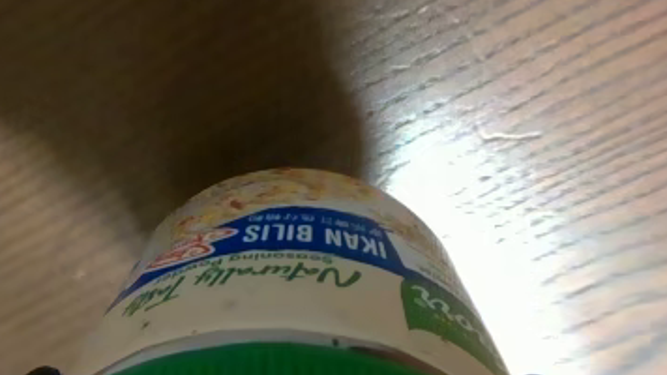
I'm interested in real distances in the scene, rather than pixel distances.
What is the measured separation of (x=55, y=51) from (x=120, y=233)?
4.4 centimetres

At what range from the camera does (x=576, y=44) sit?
135 millimetres

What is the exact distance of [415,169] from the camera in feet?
0.47

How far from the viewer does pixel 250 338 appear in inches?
2.45

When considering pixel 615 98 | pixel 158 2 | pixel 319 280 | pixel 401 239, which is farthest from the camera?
pixel 615 98

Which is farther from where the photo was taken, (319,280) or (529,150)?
(529,150)

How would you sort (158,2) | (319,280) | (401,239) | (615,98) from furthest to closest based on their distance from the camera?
1. (615,98)
2. (158,2)
3. (401,239)
4. (319,280)

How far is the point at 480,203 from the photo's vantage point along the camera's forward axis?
0.490 ft

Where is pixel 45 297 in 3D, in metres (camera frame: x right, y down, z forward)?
(-0.071, 0.027, 0.145)

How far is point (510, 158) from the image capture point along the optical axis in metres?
0.14

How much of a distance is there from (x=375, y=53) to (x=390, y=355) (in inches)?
3.15

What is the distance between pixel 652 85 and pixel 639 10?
18mm

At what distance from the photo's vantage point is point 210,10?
121 millimetres

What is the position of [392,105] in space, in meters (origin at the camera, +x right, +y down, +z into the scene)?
(0.013, -0.018, 0.135)

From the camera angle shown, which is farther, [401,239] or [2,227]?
[2,227]

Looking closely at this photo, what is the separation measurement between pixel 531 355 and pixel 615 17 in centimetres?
9.2

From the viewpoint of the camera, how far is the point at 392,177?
0.470 feet

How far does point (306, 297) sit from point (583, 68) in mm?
98

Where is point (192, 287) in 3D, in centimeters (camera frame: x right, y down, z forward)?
(-1.7, 1.2, 7.3)

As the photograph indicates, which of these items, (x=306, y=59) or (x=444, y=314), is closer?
(x=444, y=314)

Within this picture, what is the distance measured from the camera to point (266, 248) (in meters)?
0.08

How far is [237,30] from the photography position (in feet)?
0.41
